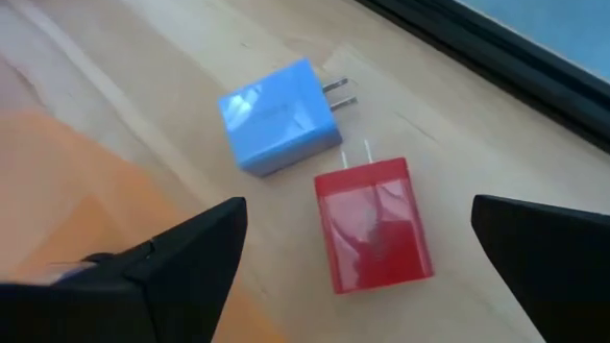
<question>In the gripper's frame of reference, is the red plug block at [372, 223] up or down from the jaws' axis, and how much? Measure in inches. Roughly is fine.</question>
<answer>down by 1 inch</answer>
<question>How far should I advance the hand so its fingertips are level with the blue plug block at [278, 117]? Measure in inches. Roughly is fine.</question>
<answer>~3 inches</answer>
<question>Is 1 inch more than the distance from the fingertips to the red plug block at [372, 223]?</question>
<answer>no</answer>
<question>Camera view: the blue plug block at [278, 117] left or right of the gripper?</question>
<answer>left</answer>
